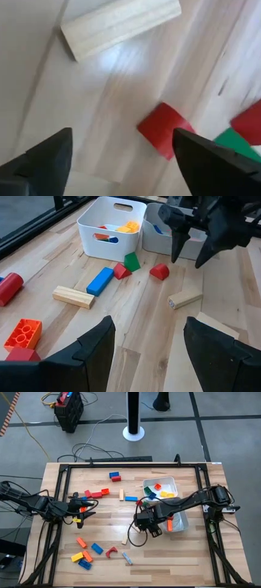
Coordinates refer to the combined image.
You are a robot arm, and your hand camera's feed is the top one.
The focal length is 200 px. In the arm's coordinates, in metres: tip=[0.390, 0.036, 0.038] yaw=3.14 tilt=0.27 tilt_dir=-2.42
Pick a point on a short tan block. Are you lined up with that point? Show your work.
Short tan block: at (119, 22)
Spot straight below the gripper: (109, 117)
Gap right in the picture ~ 0.002 m
Gap up in the picture ~ 0.064 m
Picture right, in the arm's axes = (cos(yaw), sin(yaw)) = (cos(3.14), sin(3.14)) = (-1.000, 0.002)
Picture up, in the arm's axes = (-sin(yaw), cos(yaw)) = (-0.002, -1.000)
Move = gap right * picture right + gap up * picture up = 0.002 * (-1.000, 0.002) + 0.064 * (-0.002, -1.000) = (-0.002, -0.064) m
Goal = tip + move = (0.390, 0.036) + (-0.002, -0.064) = (0.388, -0.028) m
Distance to move = sqrt((-0.002)**2 + (-0.064)**2) = 0.064 m
Lined up (within 0.02 m)? 0.064 >= 0.02, so no
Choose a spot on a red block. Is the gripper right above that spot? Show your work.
Red block: at (164, 129)
Spot straight below the gripper: (109, 117)
Gap right in the picture ~ 0.038 m
Gap up in the picture ~ -0.007 m
Picture right, in the arm's axes = (cos(yaw), sin(yaw)) = (cos(3.14), sin(3.14)) = (-1.000, 0.002)
Picture up, in the arm's axes = (-sin(yaw), cos(yaw)) = (-0.002, -1.000)
Move = gap right * picture right + gap up * picture up = 0.038 * (-1.000, 0.002) + (-0.007) * (-0.002, -1.000) = (-0.038, 0.007) m
Goal = tip + move = (0.390, 0.036) + (-0.038, 0.007) = (0.352, 0.043) m
Distance to move = sqrt((-0.038)**2 + 0.007**2) = 0.039 m
Lined up (within 0.02 m)? 0.039 >= 0.02, so no
